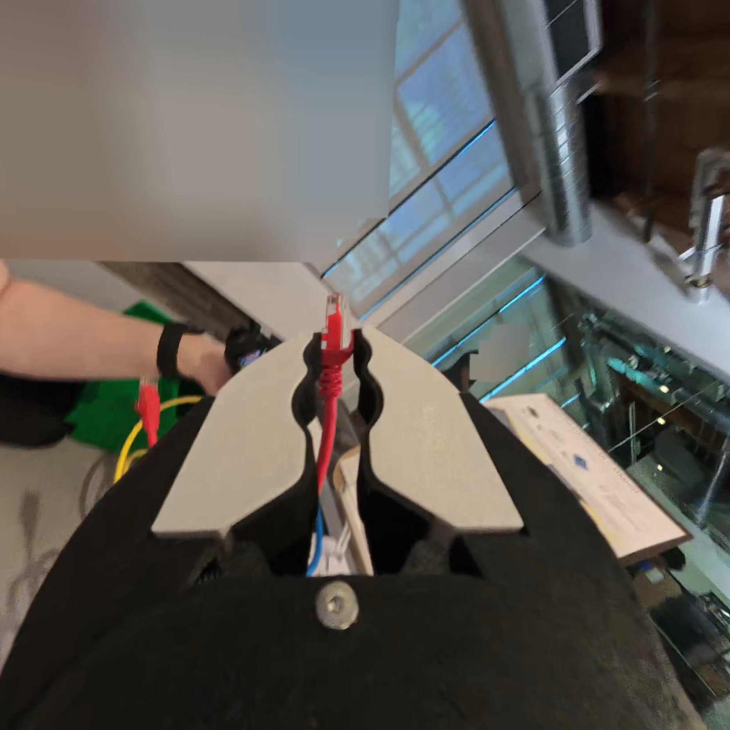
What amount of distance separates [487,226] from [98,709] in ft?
13.608

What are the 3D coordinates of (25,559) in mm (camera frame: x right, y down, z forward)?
(-305, 173, 308)

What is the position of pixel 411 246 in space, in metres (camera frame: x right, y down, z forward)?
(0.449, -1.203, 3.620)

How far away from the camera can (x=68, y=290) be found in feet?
1.820

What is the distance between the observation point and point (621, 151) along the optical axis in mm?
3202

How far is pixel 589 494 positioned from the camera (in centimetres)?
55.4

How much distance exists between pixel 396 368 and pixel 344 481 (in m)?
0.545

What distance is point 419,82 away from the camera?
270.9cm

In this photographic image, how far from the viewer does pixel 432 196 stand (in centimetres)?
336.4

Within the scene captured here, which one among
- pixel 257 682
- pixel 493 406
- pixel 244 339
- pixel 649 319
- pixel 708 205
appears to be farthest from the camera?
pixel 649 319

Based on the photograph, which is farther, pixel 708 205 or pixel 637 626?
pixel 708 205

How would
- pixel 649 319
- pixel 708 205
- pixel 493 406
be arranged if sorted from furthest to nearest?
pixel 649 319 → pixel 708 205 → pixel 493 406

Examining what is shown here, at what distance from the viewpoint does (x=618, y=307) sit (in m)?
2.912

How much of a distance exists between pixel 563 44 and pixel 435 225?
64.52 inches

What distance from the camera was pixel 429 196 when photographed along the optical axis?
3.353m

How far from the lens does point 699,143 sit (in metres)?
2.648

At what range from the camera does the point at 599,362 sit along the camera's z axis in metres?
4.908

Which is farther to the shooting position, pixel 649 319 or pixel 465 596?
pixel 649 319

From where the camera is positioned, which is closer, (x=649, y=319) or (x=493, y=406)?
(x=493, y=406)

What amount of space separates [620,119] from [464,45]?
139.5 cm

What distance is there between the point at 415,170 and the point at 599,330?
9.114ft

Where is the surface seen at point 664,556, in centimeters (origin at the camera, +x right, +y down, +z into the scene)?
(357.0, 228.8, 465.8)

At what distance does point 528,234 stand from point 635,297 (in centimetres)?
110.6
